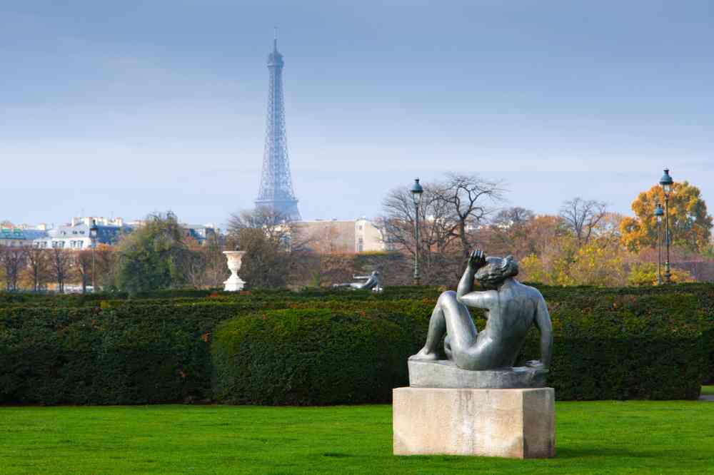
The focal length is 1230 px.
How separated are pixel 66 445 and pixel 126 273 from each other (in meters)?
62.1

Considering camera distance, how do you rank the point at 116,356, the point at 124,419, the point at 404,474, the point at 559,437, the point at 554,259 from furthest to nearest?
the point at 554,259
the point at 116,356
the point at 124,419
the point at 559,437
the point at 404,474

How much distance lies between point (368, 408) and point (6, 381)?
6047mm

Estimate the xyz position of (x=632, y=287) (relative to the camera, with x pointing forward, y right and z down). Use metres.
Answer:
(34.84, 7.83, 1.43)

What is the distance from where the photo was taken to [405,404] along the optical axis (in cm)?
1180

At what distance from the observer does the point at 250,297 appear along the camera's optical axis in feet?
99.7

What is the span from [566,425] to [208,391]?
6909mm

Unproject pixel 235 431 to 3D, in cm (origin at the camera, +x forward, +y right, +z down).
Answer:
(1501, -149, 238)

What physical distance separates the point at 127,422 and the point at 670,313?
9633 millimetres

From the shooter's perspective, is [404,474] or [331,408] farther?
[331,408]

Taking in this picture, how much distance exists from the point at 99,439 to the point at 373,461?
3.95 meters

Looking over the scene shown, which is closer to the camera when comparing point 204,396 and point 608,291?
point 204,396

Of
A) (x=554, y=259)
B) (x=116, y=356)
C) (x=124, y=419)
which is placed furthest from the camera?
(x=554, y=259)

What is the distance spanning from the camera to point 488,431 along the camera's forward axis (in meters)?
11.4

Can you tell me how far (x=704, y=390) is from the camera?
23.4 meters

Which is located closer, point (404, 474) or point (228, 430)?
point (404, 474)

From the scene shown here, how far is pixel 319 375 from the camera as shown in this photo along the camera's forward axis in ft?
62.9

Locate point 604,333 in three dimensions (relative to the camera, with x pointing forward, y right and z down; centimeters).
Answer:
(2072, 418, 162)

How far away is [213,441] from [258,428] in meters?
1.54

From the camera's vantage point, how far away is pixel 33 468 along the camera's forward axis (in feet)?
37.3

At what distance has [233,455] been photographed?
12.4m

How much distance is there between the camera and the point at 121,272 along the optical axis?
245 feet

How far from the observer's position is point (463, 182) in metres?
71.6
